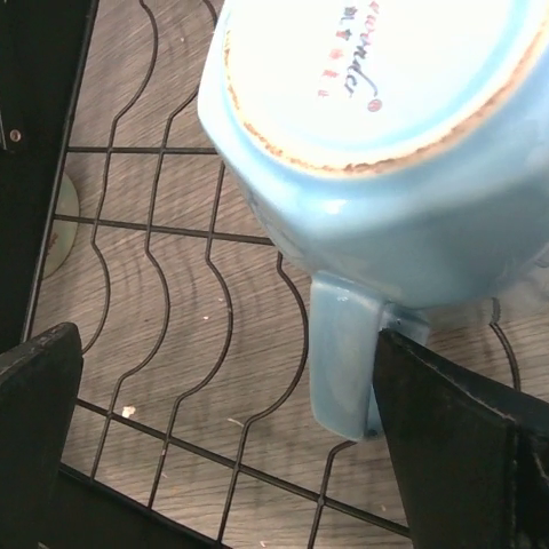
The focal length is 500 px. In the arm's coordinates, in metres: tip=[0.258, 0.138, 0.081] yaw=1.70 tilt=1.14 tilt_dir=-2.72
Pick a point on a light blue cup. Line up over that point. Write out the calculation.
Light blue cup: pixel (437, 137)
Where the gripper would land: (313, 348)
Error right in the image ≈ 0.071 m
Error up in the image ≈ 0.026 m
Image right, in the arm's axes = (cos(yaw), sin(yaw)) = (cos(1.70), sin(1.70)) = (-0.129, 0.992)
Image up, in the arm's axes = (-sin(yaw), cos(yaw)) = (-0.992, -0.129)
Move = error right * image right + error up * image up = 0.071 * (-0.129, 0.992) + 0.026 * (-0.992, -0.129) = (-0.035, 0.067) m
Target = tip + move = (0.258, 0.138) + (-0.035, 0.067) = (0.223, 0.205) m
Distance to move = sqrt((-0.035)^2 + 0.067^2) = 0.076 m
Lined up before the move (within 0.02 m)? 0.076 >= 0.02, so no
